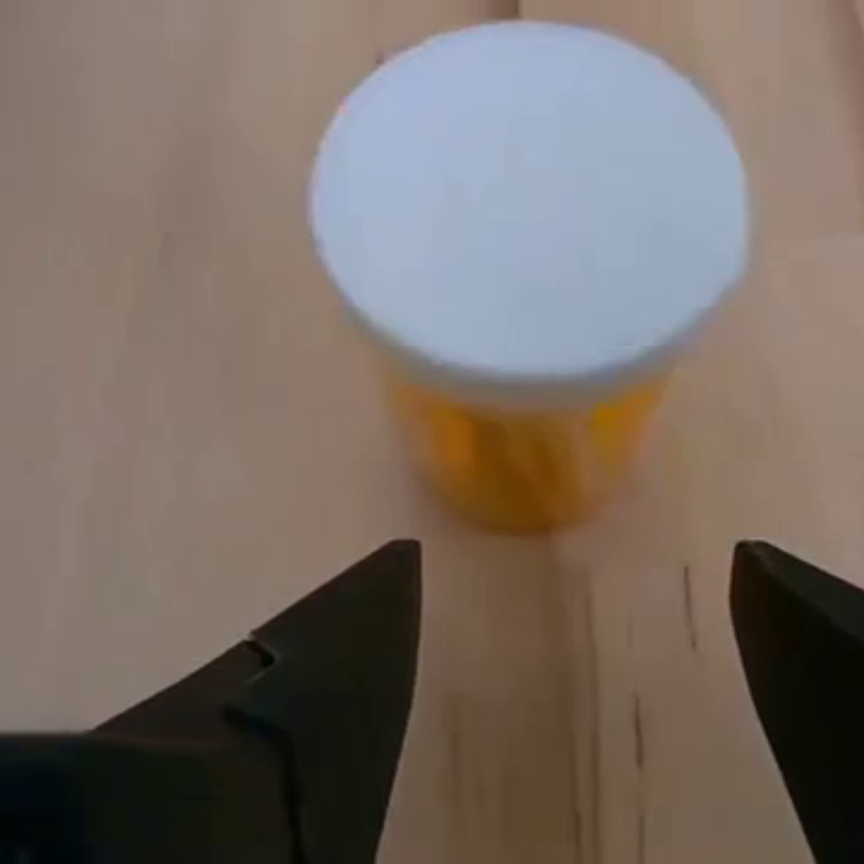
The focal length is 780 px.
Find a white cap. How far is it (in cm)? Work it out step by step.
Location: (531, 183)
Edge pixels: (313, 213), (747, 213)
Apparent size = 747 - 313 = 434 px
Real size ≈ 4.5 cm
Distance = focal length · real size / apparent size = 780 · 4.5 / 434 = 8.1 cm
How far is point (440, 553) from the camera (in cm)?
13.1
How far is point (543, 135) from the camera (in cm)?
8.3
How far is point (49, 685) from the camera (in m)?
0.122
